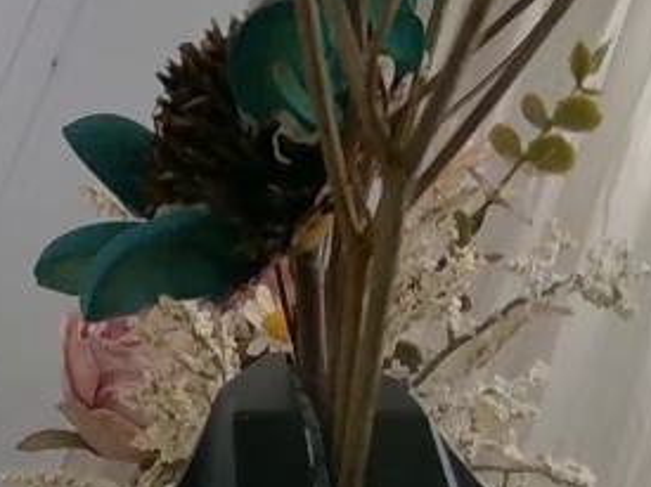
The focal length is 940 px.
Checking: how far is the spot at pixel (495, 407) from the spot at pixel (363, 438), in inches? 6.1
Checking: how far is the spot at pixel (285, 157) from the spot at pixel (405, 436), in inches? 1.2
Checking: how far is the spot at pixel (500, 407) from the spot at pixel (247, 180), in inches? 5.7
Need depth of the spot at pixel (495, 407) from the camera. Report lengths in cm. 22.2
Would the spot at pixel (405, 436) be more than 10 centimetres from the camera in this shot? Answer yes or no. no
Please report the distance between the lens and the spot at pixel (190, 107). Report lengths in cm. 9.7
